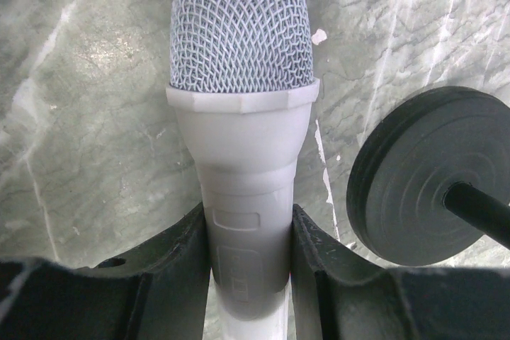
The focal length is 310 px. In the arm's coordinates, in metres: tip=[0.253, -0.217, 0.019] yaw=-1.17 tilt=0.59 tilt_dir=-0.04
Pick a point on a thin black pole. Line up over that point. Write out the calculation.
Thin black pole: at (505, 227)
Going straight down, the gripper lands at: (253, 207)
Error right in the picture: about 0.111 m
Error up in the picture: about -0.005 m
Picture right, in the arm's axes = (cos(yaw), sin(yaw)) = (cos(-1.17), sin(-1.17)) = (0.390, -0.921)
Picture up, in the arm's axes = (-sin(yaw), cos(yaw)) = (0.921, 0.390)
Move = error right * picture right + error up * picture up = 0.111 * (0.390, -0.921) + (-0.005) * (0.921, 0.390) = (0.039, -0.104) m
Target = tip + move = (0.253, -0.217) + (0.039, -0.104) = (0.292, -0.321) m
Distance to move = sqrt(0.039^2 + (-0.104)^2) = 0.111 m
Lined up before moving (within 0.02 m)? 0.111 >= 0.02, so no
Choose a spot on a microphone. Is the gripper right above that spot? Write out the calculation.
Microphone: at (243, 163)
Going straight down, the gripper lands at: (253, 207)
Error right in the picture: about -0.013 m
Error up in the picture: about 0.038 m
Picture right, in the arm's axes = (cos(yaw), sin(yaw)) = (cos(-1.17), sin(-1.17)) = (0.390, -0.921)
Picture up, in the arm's axes = (-sin(yaw), cos(yaw)) = (0.921, 0.390)
Move = error right * picture right + error up * picture up = -0.013 * (0.390, -0.921) + 0.038 * (0.921, 0.390) = (0.030, 0.027) m
Target = tip + move = (0.253, -0.217) + (0.030, 0.027) = (0.283, -0.190) m
Distance to move = sqrt(0.030^2 + 0.027^2) = 0.040 m
Lined up (within 0.02 m)? 0.040 >= 0.02, so no
